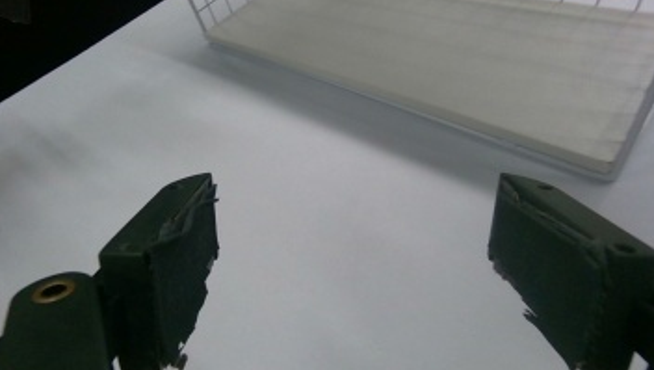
When pixel column 478, row 276 and pixel column 179, row 216 are compared by distance to the camera, the closer is pixel column 179, row 216.
In the comparison between pixel column 506, row 43 and pixel column 643, row 330, the closer to the camera is pixel column 643, row 330.
Pixel column 589, row 229 sits 7.2 centimetres from the camera.
When pixel column 236, row 268 and pixel column 536, row 25 are compared by distance to the camera, the closer is pixel column 236, row 268.
A string stretched from pixel column 179, row 216 to pixel column 236, row 268 would measure 18.5 centimetres.
